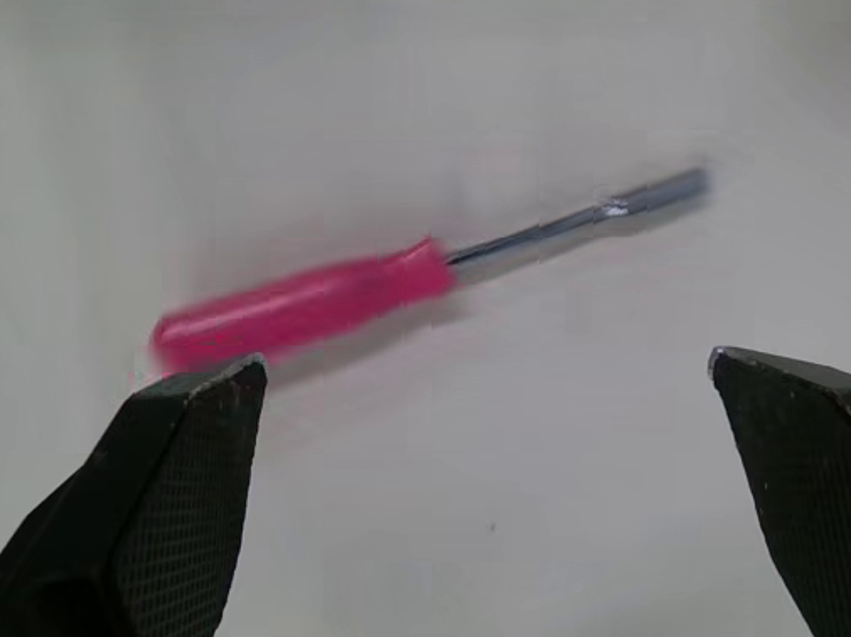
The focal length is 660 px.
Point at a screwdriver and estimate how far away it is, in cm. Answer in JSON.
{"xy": [400, 283], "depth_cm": 18.5}
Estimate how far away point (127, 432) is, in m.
0.068
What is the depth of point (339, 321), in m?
0.182
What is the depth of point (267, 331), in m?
0.178
